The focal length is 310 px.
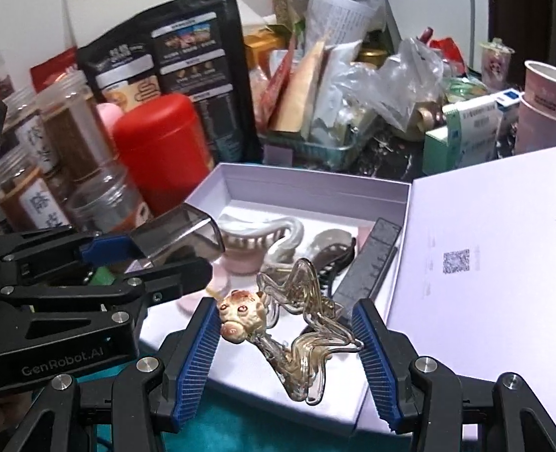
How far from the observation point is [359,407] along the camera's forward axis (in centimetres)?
14.6

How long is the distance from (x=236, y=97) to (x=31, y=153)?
0.267 m

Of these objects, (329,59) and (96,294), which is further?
(329,59)

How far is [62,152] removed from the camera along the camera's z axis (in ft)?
0.806

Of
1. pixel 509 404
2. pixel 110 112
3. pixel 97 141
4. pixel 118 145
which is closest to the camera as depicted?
pixel 509 404

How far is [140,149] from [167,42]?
6.40 inches

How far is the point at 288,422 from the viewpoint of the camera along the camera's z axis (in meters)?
0.193

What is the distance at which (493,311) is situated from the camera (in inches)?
5.27

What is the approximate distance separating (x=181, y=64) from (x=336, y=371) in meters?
0.388

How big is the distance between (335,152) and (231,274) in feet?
0.685

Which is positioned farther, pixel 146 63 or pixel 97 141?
pixel 146 63

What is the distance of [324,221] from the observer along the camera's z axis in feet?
1.105

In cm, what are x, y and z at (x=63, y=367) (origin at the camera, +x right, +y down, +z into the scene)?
(-7.5, 4.9, 7.8)

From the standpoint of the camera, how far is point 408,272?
0.645ft

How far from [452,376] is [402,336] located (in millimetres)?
25

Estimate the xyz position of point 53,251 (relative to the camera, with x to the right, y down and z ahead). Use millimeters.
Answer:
(-129, 15, 141)

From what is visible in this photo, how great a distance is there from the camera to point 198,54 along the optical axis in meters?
0.344

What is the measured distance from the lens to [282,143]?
420mm

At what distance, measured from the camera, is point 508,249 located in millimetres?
154

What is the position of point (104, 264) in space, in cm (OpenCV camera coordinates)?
(-10.7, 2.4, 16.6)

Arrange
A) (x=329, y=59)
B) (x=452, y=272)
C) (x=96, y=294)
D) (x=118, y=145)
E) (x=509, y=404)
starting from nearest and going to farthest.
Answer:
(x=509, y=404) < (x=96, y=294) < (x=452, y=272) < (x=118, y=145) < (x=329, y=59)

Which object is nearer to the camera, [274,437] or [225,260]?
[274,437]

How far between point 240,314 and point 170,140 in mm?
246
